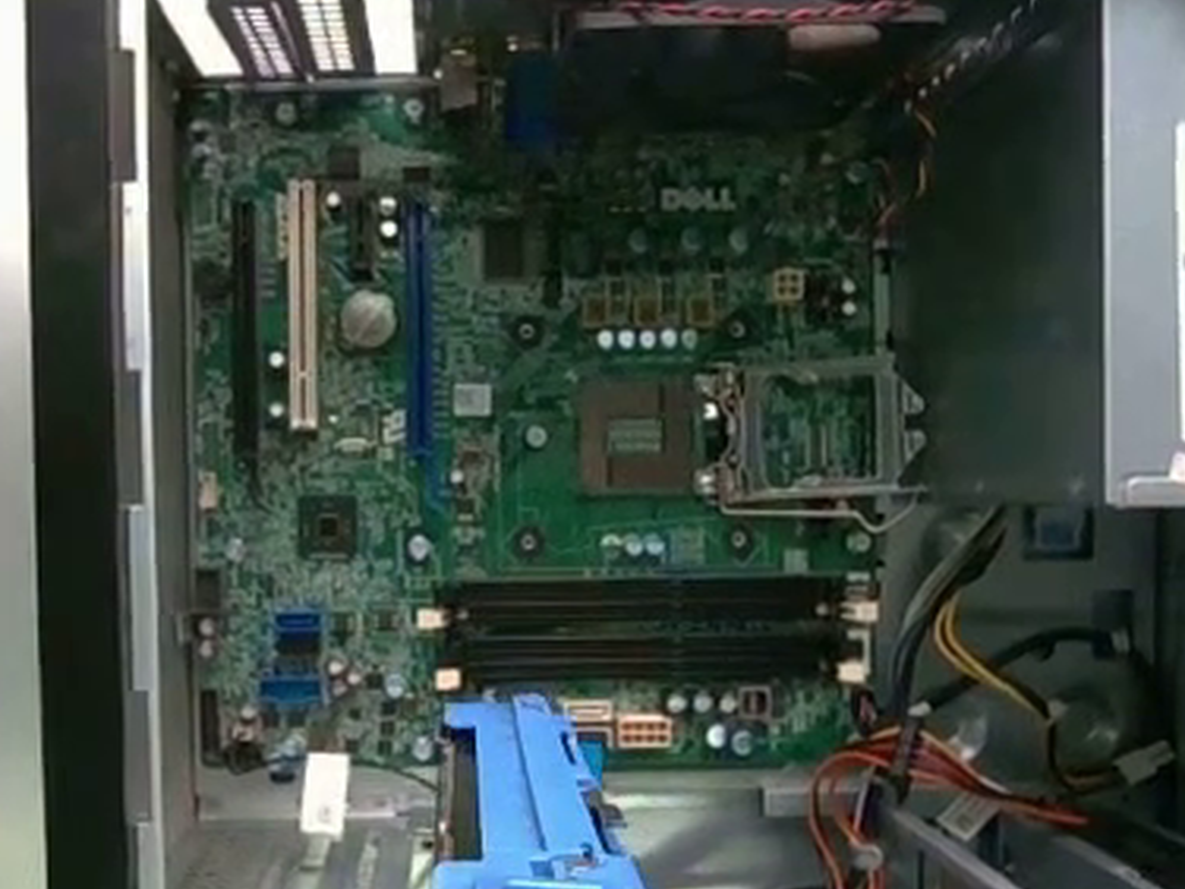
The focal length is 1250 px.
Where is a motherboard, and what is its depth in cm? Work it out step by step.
Position in the image: (553, 417)
Edges: (197, 429), (903, 415)
Size in pixels = √((903 − 197)² + (429 − 415)²) = 706 px
Actual size ≈ 24.4 cm
Distance = focal length × actual size ÷ size in pixels = 1250 × 24.4 ÷ 706 = 43.2 cm
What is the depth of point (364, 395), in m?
0.44
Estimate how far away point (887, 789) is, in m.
0.43
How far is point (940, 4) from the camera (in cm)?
32.4
